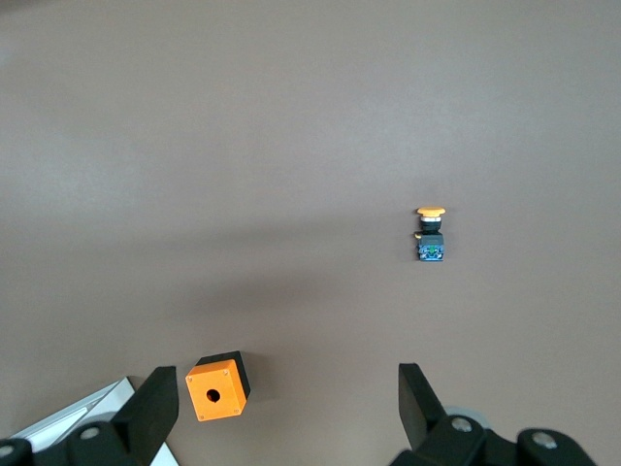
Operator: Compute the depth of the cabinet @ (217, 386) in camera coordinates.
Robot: 57.5cm
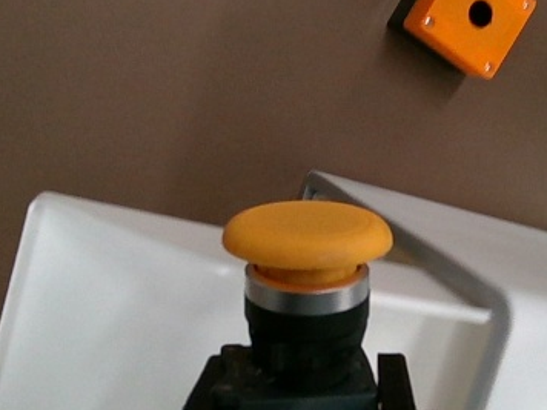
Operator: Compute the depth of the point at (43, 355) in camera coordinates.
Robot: 26.3cm
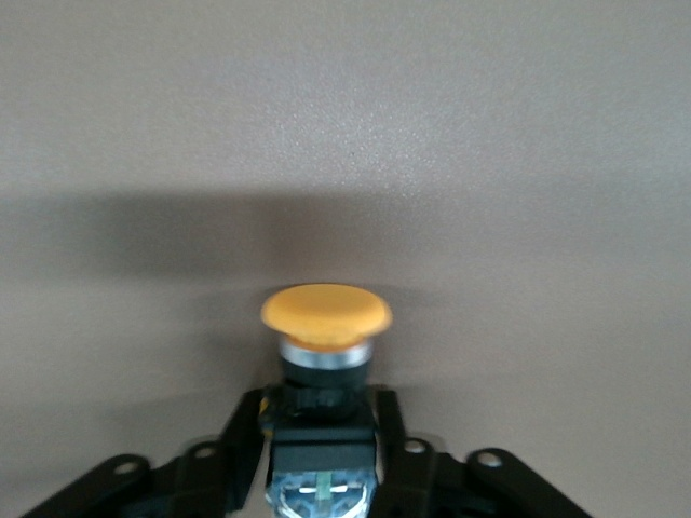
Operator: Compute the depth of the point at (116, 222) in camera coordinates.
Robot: 13.7cm
